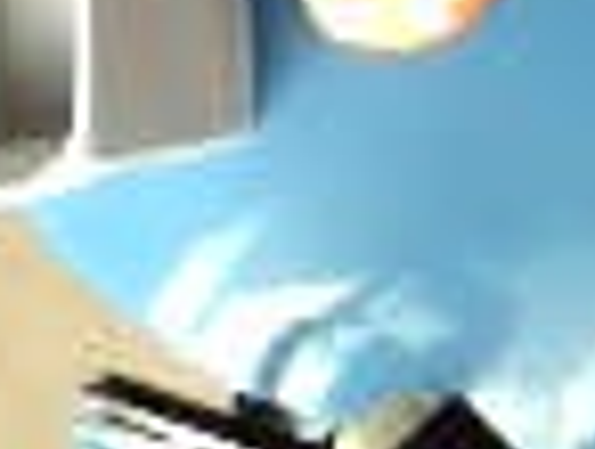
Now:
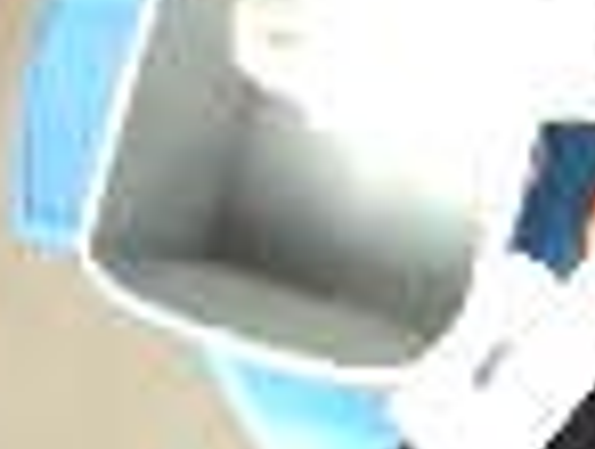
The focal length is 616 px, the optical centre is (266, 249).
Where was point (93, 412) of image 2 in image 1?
[100, 331]
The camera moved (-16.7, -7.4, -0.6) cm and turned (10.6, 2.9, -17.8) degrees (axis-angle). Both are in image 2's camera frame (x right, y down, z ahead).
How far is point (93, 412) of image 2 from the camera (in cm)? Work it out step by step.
In image 1: (100, 331)
Lens distortion: too large to triangulate
Depth by eye ≈ 155.5 cm
